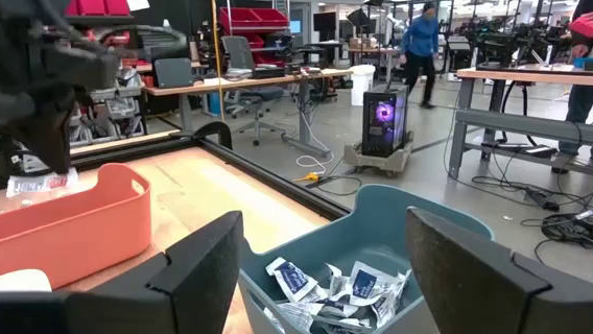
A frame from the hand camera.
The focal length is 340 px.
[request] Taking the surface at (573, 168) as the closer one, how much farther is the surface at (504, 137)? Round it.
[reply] Approximately 0.6m.
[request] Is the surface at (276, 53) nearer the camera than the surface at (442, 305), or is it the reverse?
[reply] The surface at (442, 305).
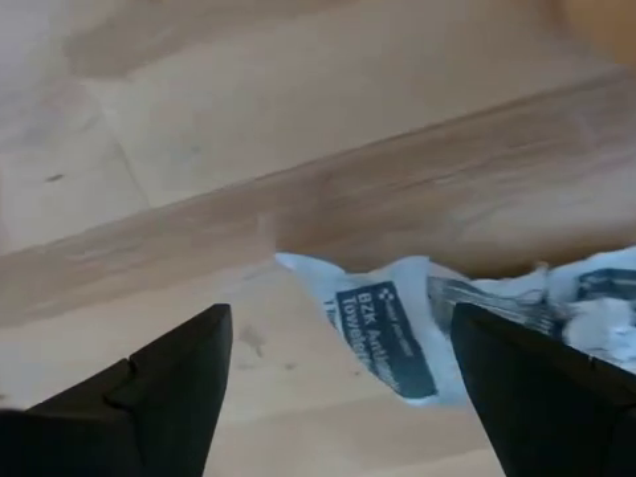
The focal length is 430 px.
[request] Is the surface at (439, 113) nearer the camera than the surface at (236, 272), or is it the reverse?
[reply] The surface at (439, 113).
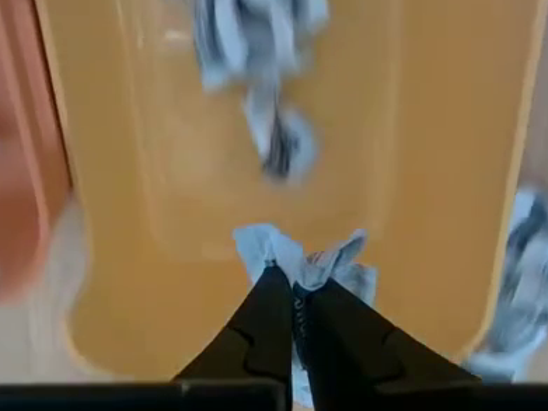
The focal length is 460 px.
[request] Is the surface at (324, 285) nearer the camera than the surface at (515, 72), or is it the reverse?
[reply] The surface at (324, 285).
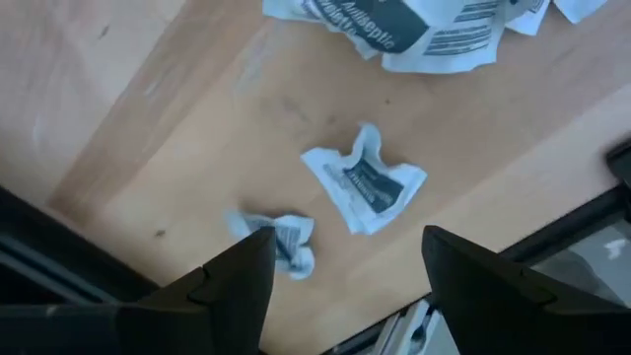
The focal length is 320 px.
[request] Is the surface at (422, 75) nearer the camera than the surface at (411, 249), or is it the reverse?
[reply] The surface at (422, 75).
